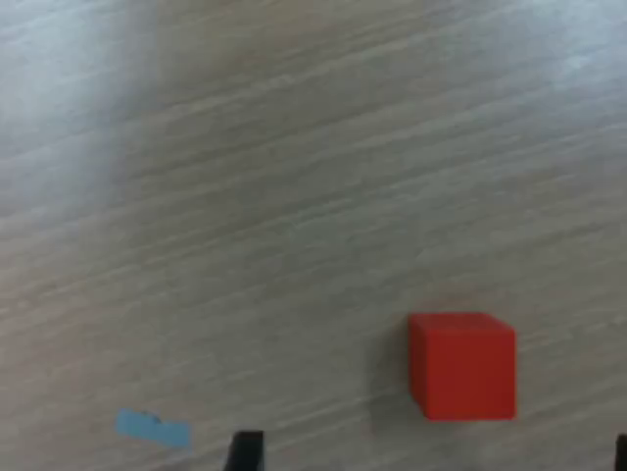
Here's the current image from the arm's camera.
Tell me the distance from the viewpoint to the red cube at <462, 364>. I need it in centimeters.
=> 16.6 centimeters
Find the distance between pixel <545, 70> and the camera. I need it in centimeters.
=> 18.9 centimeters
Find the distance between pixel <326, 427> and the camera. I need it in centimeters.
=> 19.2 centimeters
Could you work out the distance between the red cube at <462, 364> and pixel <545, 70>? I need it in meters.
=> 0.095 meters
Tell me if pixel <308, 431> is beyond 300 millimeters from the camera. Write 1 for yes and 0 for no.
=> 0
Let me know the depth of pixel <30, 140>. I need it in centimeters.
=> 18.3 centimeters
